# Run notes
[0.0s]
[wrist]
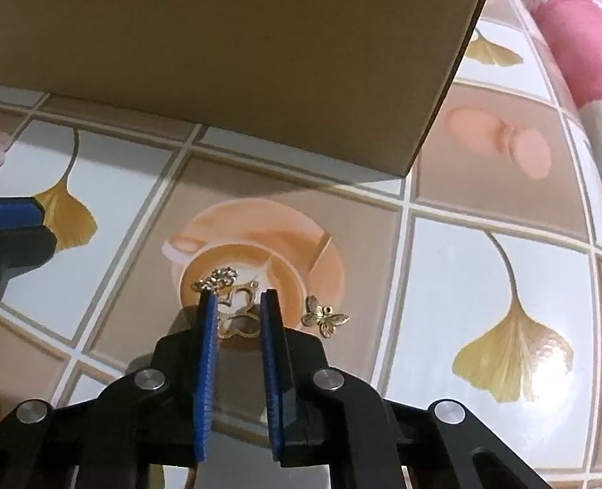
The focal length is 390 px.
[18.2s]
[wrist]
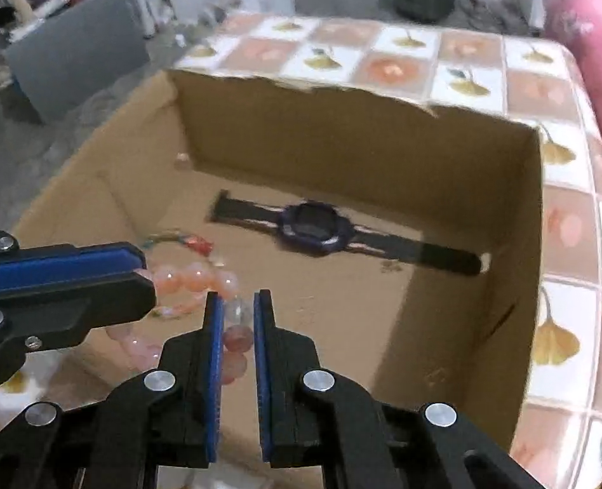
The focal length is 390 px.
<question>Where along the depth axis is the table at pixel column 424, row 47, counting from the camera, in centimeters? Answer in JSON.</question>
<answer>{"estimate_cm": 48.2}</answer>
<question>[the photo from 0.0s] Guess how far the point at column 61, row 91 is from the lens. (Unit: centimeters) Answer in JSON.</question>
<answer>{"estimate_cm": 16.6}</answer>
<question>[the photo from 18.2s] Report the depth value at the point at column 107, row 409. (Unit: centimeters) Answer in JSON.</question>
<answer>{"estimate_cm": 5.9}</answer>
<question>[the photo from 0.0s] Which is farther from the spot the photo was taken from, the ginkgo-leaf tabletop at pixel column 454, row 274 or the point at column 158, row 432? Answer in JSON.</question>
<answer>{"estimate": "ginkgo-leaf tabletop at pixel column 454, row 274"}</answer>
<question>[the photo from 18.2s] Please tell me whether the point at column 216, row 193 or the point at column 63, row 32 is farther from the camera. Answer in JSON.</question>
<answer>{"estimate": "point at column 63, row 32"}</answer>
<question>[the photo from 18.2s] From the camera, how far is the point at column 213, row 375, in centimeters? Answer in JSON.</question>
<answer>{"estimate_cm": 7.4}</answer>
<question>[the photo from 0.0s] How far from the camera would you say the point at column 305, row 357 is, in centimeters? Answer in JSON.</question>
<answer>{"estimate_cm": 9.2}</answer>
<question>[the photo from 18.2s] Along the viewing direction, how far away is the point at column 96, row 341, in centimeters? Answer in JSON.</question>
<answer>{"estimate_cm": 27.6}</answer>
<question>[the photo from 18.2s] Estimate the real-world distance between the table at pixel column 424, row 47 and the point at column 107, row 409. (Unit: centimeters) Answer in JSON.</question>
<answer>{"estimate_cm": 56.2}</answer>
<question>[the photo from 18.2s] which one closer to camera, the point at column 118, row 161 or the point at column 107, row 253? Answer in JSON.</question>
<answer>{"estimate": "point at column 107, row 253"}</answer>
